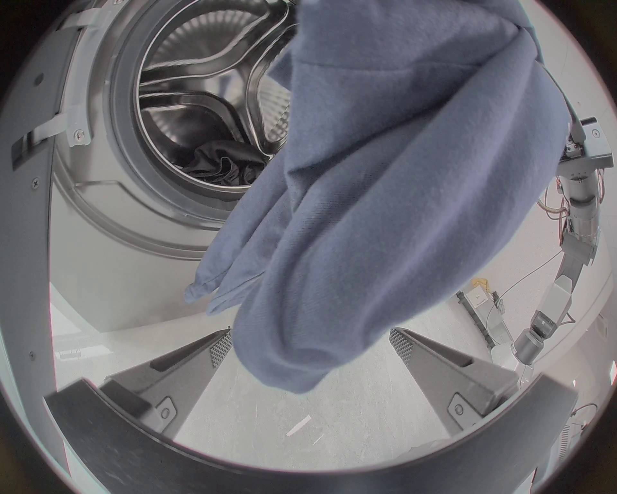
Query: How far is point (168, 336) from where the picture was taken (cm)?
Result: 28.8 centimetres from the camera.
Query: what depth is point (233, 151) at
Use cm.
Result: 28.6 centimetres from the camera.
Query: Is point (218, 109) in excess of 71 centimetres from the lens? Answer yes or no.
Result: no
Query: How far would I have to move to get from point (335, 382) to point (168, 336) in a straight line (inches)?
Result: Roughly 18.7 inches.
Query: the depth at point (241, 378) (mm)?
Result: Looks like 316 millimetres.
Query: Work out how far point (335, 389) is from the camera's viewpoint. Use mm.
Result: Maybe 399 millimetres.
